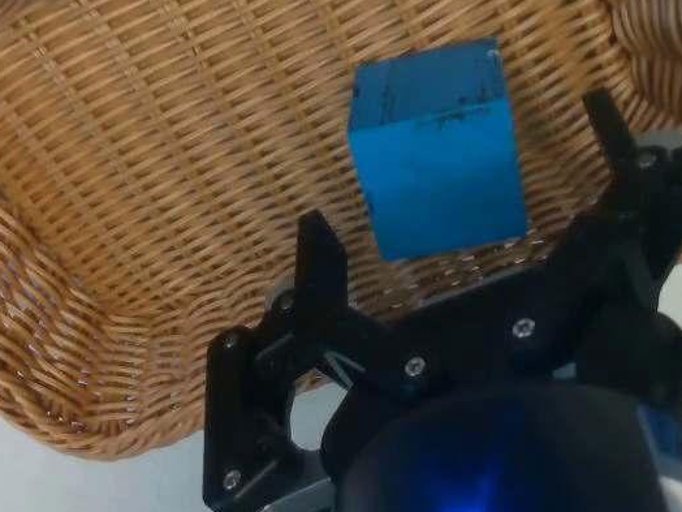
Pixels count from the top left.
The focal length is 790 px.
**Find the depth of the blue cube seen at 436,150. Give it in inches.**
About 9.4 in

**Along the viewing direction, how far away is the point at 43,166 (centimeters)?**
About 31.4 cm

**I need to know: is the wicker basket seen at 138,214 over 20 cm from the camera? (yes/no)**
Yes

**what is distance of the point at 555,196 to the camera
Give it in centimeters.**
About 29.2 cm

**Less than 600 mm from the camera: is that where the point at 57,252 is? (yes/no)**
Yes

